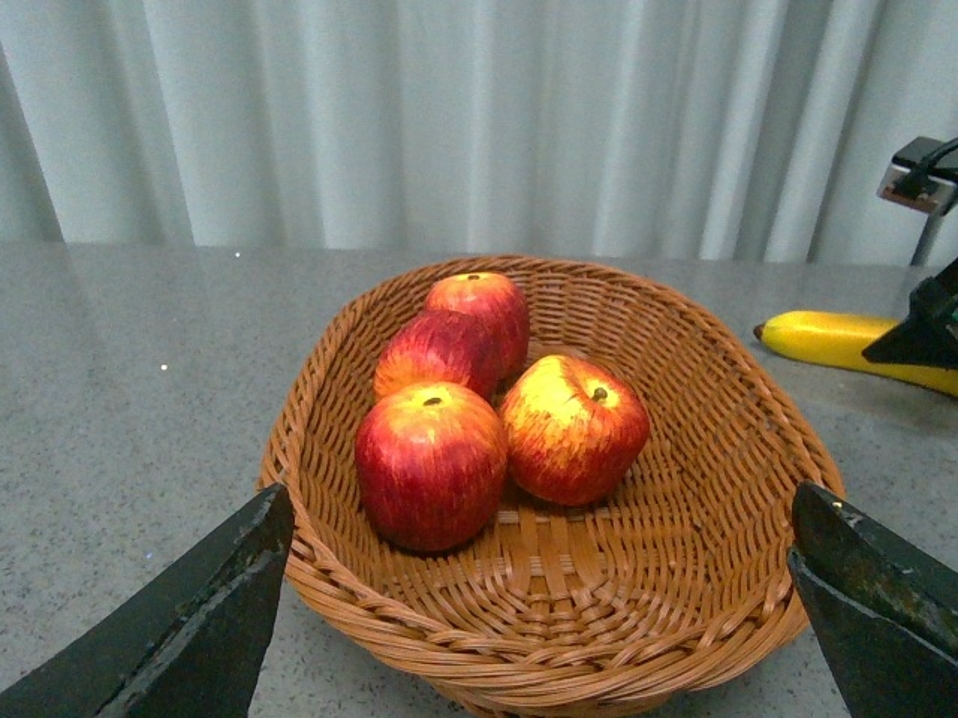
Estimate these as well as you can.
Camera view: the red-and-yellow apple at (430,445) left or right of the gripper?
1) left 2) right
1

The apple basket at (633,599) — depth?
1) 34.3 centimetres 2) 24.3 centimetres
2

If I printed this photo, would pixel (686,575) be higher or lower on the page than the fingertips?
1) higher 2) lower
2

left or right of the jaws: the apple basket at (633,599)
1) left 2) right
2

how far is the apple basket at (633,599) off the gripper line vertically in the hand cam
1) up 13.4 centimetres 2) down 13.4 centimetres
2

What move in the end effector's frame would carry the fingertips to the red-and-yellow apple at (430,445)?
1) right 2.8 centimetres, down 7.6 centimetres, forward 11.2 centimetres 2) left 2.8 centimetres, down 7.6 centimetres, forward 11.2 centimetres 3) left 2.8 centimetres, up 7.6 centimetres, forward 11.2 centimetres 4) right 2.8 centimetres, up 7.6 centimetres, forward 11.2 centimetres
2

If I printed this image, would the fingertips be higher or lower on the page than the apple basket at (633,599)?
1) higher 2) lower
1

